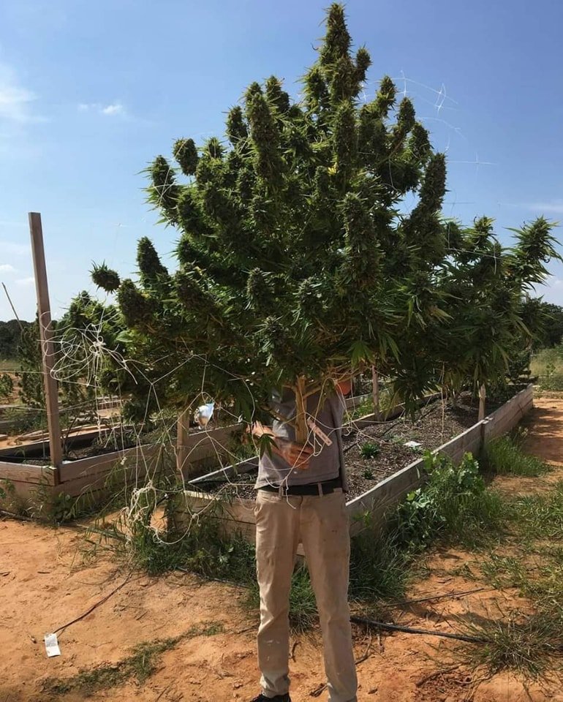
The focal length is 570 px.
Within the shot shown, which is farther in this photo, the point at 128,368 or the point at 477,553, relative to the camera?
the point at 477,553

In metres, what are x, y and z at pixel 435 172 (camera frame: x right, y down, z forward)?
(0.70, -0.81, 2.62)

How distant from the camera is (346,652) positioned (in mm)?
2777

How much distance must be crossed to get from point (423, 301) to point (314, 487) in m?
1.22

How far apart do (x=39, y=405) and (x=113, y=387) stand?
774cm

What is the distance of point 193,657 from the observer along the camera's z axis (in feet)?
11.9

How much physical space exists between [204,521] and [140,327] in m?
2.90

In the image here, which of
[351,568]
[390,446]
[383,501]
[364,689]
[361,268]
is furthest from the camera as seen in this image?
[390,446]

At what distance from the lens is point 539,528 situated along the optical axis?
17.6 feet

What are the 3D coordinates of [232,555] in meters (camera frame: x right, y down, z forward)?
(-0.40, 1.66, 4.66)

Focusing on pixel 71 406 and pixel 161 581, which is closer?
pixel 161 581

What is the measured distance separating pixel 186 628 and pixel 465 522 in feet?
9.25

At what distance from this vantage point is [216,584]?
450 centimetres

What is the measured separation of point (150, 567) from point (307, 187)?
3.54 m

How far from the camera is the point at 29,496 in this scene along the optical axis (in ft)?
20.4

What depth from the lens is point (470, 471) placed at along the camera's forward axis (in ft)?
18.9

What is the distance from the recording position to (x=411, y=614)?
403 cm

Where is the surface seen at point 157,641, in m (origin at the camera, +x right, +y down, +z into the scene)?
(-0.82, 1.93, 3.81)

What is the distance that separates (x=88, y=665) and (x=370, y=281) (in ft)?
10.1

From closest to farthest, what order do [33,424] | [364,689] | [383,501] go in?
[364,689] < [383,501] < [33,424]

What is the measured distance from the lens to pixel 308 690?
3.26m

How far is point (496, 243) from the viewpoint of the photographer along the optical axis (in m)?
2.70

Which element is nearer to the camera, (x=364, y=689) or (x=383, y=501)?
(x=364, y=689)
